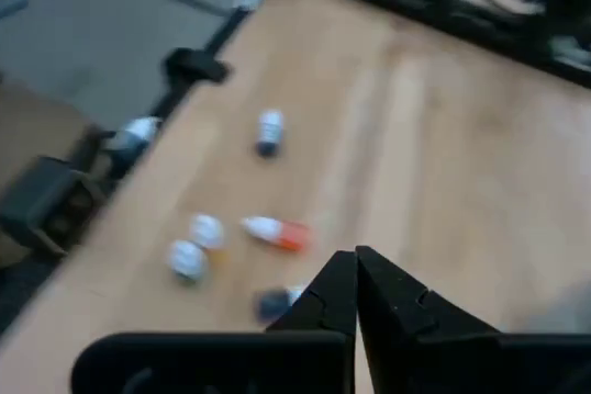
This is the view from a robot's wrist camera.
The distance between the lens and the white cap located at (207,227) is 22.0 cm.
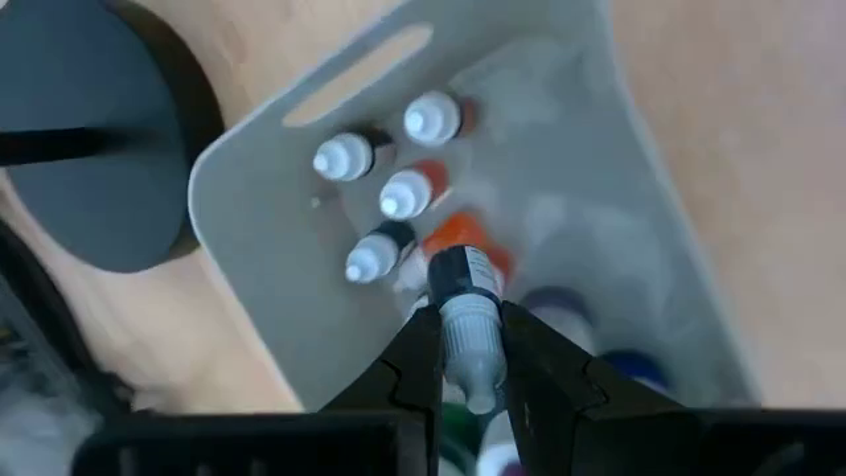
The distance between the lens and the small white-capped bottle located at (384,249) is 18.0 cm.
